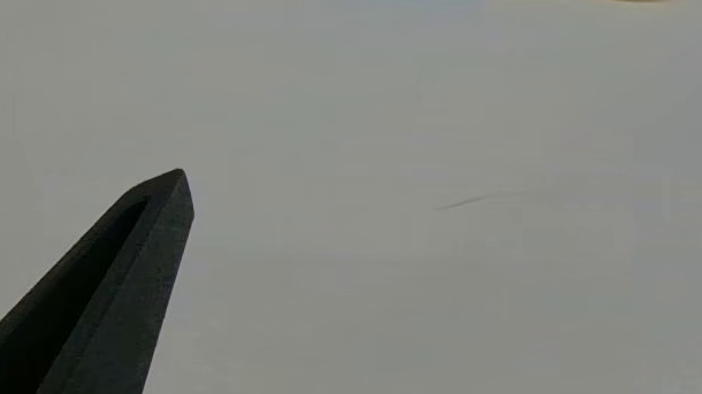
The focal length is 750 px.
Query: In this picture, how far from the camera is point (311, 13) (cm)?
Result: 42.3 centimeters
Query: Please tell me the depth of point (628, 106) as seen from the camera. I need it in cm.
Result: 35.6 centimeters
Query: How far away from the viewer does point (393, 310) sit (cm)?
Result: 27.8 centimeters
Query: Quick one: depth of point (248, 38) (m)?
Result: 0.408 meters
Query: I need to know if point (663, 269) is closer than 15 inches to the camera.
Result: Yep
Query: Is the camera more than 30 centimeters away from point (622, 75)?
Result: Yep
